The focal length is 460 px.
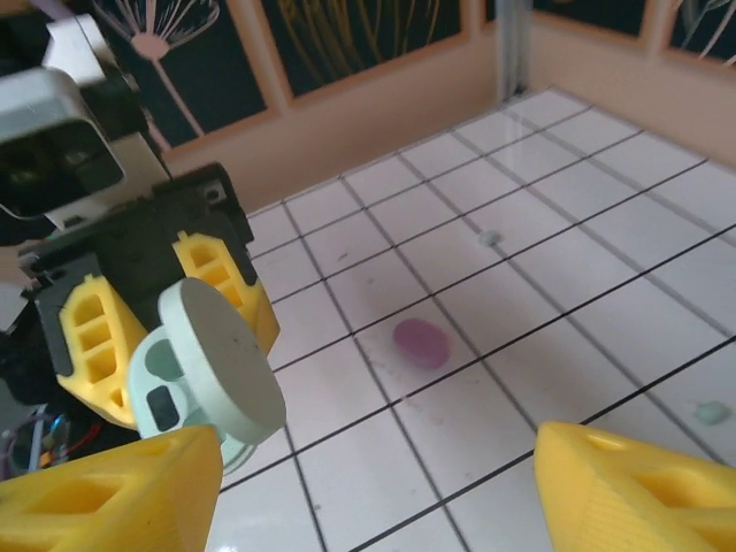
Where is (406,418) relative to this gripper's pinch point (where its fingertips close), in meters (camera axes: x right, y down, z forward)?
(0.034, 0.093, 0.328)

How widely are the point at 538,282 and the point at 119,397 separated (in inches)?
17.12

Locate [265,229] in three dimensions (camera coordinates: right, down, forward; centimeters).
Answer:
(-15.2, -7.6, 67.5)

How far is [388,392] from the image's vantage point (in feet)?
1.455

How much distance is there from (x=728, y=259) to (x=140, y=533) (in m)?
0.571

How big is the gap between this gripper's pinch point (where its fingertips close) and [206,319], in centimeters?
7.4

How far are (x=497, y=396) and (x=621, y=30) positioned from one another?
536 millimetres

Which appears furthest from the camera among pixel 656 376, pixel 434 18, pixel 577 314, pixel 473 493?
pixel 434 18

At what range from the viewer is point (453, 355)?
457mm

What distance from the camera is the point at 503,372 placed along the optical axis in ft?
1.419

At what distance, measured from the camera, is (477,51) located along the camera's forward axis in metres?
0.786

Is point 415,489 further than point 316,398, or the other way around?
point 316,398

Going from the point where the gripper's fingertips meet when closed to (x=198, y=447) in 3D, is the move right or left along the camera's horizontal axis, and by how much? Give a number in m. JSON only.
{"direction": "left", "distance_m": 0.033}

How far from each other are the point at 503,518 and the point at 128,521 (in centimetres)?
35.1

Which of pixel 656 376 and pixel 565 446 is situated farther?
pixel 656 376

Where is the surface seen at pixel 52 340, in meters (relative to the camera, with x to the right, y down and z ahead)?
(-0.118, 0.022, 0.168)

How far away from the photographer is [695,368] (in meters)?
0.394

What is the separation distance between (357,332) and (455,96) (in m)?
0.530

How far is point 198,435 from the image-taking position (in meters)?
0.084

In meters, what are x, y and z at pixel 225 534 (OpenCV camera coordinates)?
(-0.121, 0.216, 0.384)

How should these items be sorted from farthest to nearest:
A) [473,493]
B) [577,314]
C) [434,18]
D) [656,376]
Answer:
[434,18] → [577,314] → [656,376] → [473,493]

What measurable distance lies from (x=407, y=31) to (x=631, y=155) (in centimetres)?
38.8

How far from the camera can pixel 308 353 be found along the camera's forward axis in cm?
49.8

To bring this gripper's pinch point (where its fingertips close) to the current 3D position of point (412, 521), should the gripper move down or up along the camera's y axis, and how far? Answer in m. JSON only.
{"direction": "down", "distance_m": 0.158}

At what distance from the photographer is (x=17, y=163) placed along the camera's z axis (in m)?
0.143

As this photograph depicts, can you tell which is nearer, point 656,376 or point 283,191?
point 656,376

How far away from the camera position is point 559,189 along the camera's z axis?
0.594 meters
